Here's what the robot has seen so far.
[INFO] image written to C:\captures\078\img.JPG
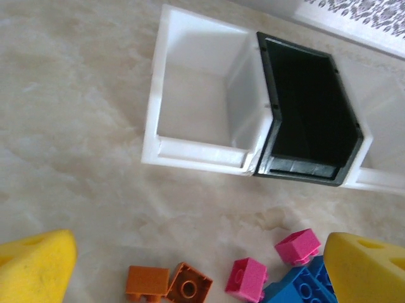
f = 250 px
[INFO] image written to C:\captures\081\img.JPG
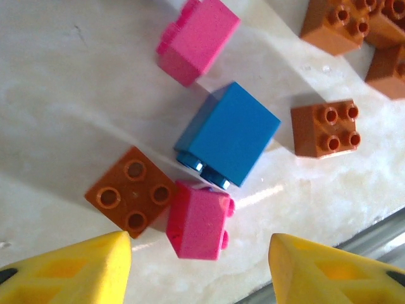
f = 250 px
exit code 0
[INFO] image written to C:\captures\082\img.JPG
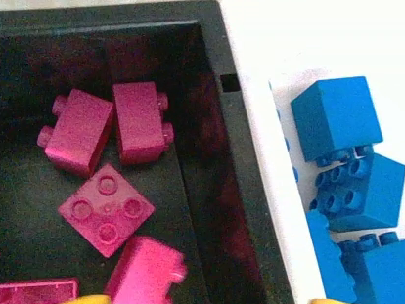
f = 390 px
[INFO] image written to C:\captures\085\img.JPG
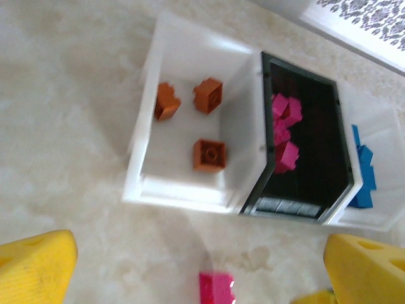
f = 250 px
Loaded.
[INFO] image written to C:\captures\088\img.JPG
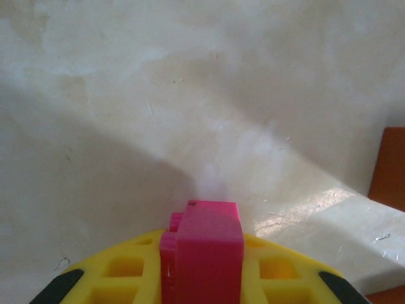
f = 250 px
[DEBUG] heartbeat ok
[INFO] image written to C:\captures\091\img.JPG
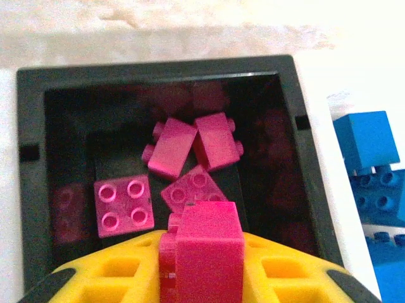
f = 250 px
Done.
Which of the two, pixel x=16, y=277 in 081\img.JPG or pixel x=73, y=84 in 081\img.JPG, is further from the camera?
Pixel x=73, y=84 in 081\img.JPG
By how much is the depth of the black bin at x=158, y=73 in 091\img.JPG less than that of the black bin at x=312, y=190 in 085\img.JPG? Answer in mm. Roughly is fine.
211 millimeters
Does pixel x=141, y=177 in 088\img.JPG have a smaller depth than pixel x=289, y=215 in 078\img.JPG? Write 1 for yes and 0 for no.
1
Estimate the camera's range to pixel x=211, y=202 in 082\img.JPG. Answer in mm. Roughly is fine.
Roughly 165 millimeters
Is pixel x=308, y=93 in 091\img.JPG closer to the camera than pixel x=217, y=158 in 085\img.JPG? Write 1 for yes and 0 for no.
1
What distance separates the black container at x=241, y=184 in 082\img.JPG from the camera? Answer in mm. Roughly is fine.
Roughly 134 millimeters
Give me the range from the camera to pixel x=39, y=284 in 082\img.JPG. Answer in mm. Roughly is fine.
Roughly 155 millimeters
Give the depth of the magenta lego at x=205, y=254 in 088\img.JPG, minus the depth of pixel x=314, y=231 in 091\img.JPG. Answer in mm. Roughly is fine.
-40 millimeters
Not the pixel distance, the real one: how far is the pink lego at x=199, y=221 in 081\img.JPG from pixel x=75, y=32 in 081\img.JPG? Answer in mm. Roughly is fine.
Roughly 108 millimeters
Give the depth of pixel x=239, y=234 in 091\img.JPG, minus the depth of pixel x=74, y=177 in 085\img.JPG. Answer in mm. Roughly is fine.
-170 millimeters
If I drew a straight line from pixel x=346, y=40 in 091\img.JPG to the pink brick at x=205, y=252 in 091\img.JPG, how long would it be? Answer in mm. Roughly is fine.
Roughly 248 millimeters
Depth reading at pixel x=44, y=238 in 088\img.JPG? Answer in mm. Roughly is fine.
Roughly 101 millimeters
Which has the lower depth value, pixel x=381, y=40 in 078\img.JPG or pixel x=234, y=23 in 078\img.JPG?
Pixel x=234, y=23 in 078\img.JPG
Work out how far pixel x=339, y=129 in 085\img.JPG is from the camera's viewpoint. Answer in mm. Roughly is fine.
Roughly 298 millimeters
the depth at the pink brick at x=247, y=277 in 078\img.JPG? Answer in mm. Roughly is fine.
Roughly 215 millimeters
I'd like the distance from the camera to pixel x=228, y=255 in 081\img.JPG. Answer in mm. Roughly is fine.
Roughly 152 millimeters
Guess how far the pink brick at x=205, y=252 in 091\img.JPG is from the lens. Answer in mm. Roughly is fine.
Roughly 64 millimeters
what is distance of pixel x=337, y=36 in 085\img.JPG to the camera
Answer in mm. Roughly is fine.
Roughly 525 millimeters
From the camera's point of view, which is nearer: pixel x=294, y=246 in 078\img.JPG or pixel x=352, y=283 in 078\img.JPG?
Pixel x=352, y=283 in 078\img.JPG
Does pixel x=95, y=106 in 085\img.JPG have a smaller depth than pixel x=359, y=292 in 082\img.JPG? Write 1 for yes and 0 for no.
0
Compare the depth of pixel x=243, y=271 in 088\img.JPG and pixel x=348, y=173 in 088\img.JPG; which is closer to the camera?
Pixel x=243, y=271 in 088\img.JPG
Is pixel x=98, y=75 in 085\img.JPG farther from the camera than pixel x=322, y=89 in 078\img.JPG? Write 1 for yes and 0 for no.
0
